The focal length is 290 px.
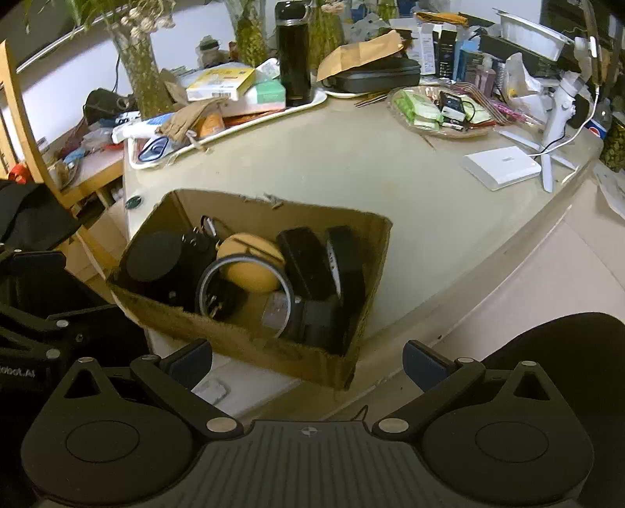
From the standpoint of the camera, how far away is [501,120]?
0.492 metres

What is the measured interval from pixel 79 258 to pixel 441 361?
95.0 cm

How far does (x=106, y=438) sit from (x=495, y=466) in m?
0.078

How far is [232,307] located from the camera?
0.904ft

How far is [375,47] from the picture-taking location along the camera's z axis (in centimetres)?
48.4

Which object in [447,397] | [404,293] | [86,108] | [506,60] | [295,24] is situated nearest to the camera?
[447,397]

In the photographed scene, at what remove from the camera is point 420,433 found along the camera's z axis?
5.6cm

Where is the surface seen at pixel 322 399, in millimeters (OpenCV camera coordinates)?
(13, 127, 272)

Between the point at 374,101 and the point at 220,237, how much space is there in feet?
1.640

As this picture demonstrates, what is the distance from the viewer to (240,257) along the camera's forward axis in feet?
0.825

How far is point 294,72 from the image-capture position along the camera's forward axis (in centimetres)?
49.4

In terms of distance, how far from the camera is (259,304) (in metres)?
0.278

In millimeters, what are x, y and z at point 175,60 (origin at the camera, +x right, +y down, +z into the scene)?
(-498, -788, 794)

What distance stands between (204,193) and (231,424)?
27.0 cm

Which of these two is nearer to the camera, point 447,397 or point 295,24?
point 447,397

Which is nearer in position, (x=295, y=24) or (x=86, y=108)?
(x=295, y=24)

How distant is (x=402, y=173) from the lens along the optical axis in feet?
1.325

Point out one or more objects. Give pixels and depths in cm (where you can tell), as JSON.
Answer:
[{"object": "thin tape ring", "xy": [241, 288]}, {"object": "black flask", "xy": [293, 55], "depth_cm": 46.2}, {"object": "brown cardboard box", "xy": [241, 336], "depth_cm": 19.0}, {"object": "flat white box", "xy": [502, 165], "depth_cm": 38.0}]
